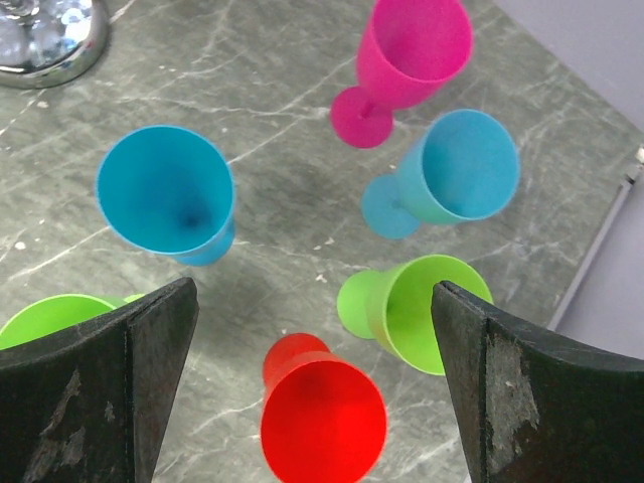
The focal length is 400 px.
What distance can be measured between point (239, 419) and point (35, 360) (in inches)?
14.41

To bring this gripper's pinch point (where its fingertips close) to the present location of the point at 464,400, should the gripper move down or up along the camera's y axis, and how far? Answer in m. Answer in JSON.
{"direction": "down", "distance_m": 0.031}

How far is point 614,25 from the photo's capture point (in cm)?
45.0

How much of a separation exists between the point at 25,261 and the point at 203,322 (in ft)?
0.578

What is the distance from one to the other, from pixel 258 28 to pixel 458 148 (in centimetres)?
27.1

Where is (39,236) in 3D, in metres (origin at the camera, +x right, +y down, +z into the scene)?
(-0.279, -0.002, 0.377)

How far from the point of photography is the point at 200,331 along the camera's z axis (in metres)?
0.397

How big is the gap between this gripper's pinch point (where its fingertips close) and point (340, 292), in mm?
281

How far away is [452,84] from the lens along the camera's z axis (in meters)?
0.486

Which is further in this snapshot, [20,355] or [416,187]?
[416,187]

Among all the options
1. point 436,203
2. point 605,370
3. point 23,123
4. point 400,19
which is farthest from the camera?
point 23,123

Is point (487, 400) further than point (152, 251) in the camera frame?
No

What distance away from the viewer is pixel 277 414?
28.3cm

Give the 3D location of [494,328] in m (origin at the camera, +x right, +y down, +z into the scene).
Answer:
(0.041, 0.022, 0.098)

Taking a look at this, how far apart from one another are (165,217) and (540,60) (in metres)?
0.505

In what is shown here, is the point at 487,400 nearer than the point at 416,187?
Yes

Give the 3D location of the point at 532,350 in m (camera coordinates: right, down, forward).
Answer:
(0.042, 0.023, 0.081)

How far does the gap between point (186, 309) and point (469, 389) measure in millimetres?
94

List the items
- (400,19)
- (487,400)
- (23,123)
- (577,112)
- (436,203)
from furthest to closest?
(577,112)
(23,123)
(400,19)
(436,203)
(487,400)

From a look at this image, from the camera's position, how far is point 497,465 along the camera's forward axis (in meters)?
0.096

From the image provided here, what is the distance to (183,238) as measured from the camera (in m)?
0.353

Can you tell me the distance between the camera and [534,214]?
19.27 inches

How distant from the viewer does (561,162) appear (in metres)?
0.506

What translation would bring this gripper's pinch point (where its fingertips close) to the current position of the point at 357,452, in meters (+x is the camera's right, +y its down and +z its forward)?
(0.023, 0.132, 0.124)

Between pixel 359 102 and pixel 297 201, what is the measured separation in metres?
0.138

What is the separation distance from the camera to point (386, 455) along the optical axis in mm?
421

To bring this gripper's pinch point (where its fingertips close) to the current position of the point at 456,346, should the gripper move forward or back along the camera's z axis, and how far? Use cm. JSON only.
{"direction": "back", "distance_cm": 2.6}
